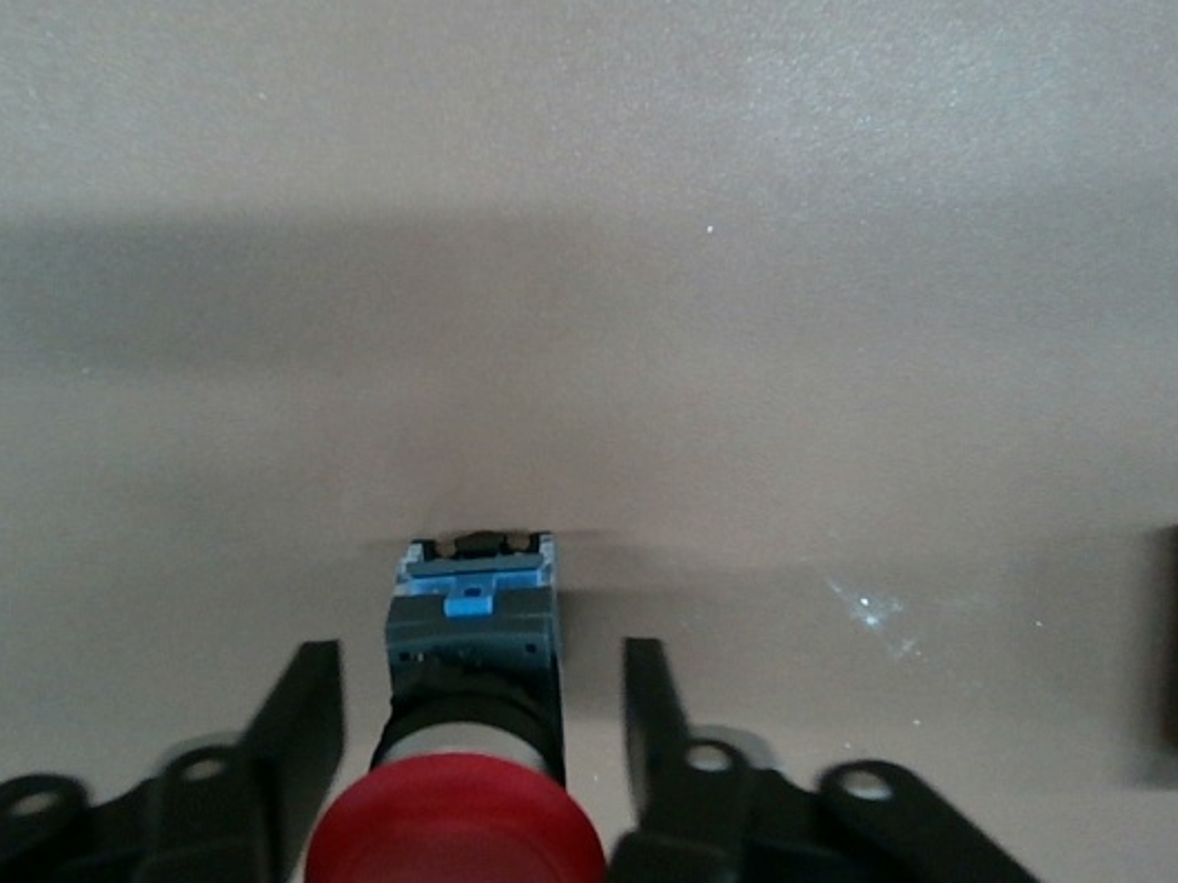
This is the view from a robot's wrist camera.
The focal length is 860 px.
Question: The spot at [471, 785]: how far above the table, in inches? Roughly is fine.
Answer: 3 inches.

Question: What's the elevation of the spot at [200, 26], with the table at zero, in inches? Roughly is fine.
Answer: 0 inches.

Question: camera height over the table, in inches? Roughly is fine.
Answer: 7 inches.

